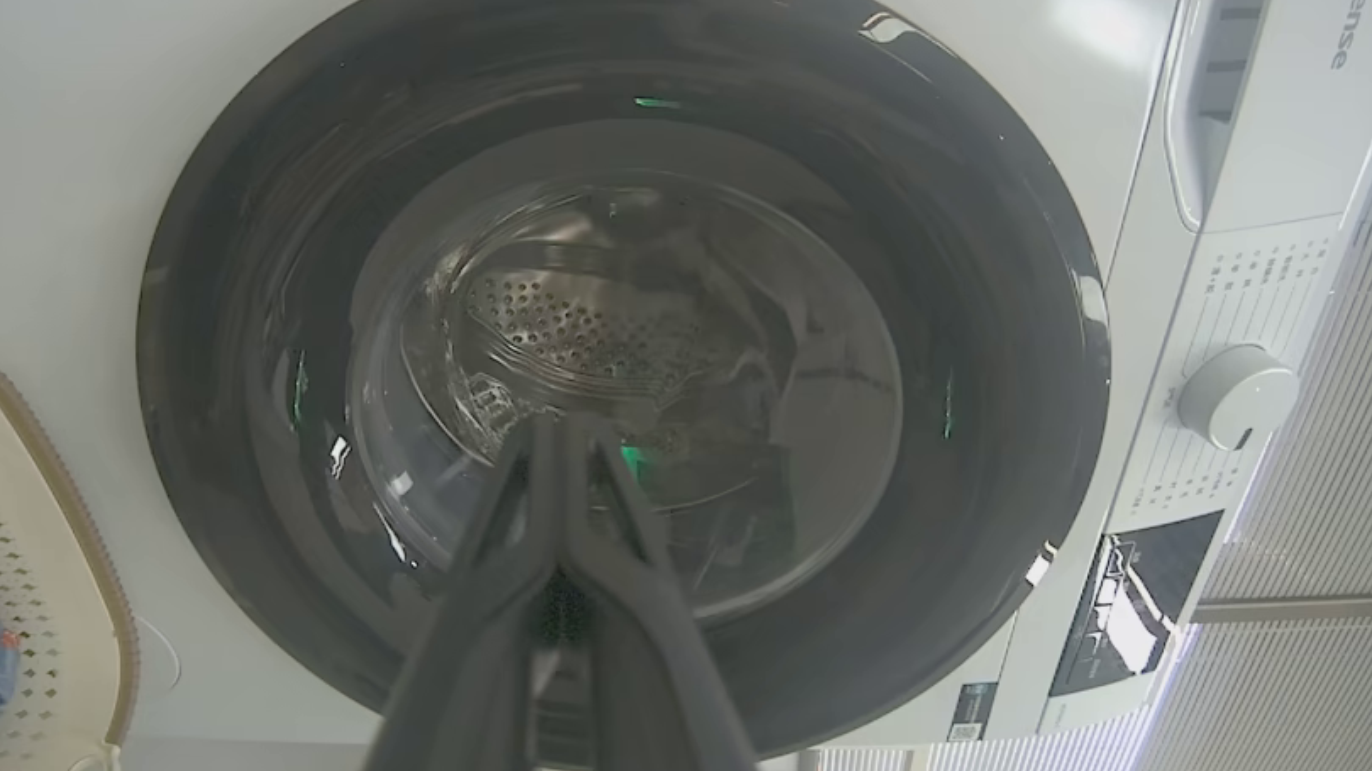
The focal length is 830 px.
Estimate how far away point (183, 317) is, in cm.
39.8
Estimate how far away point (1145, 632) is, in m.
0.54
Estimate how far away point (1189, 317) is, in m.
0.42
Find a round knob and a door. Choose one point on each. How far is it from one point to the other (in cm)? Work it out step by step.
Round knob: at (1237, 393), depth ≈ 42.0 cm
Door: at (243, 253), depth ≈ 38.5 cm
Difference across the image ≈ 50.1 cm
Depth difference = 42.0 − 38.5 = 3.5 cm
Distance = √(difference across the image² + depth difference²) = √(50.1² + 3.5²) = 50.2 cm
